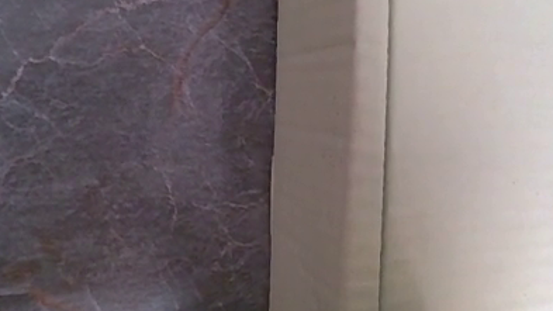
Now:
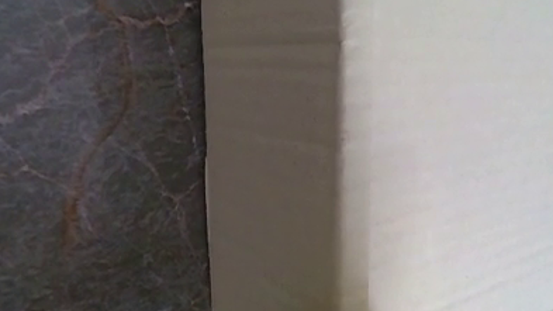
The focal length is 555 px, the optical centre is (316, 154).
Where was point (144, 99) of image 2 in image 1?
[242, 1]
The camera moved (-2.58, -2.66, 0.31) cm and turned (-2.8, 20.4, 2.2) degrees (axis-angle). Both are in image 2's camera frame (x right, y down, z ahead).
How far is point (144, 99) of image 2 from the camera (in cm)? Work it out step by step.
In image 1: (242, 1)
Lens distortion: small
Without the rotation = (242, 1) rotated by (2.8, -20.4, -2.2) degrees = (10, -43)
Parallax in y = -43 − 99 = -142 px
Pixels from centre = -43 − 154 = -197 px
Depth = (focal length × move down − pixels from centre × move ahead) / parallax = (555 × (-2.66) − (-197) × 0.31) / (-142) = (-1476.3 − (-61.07)) / (-142) = -1415.23 / (-142) = 10.0 cm
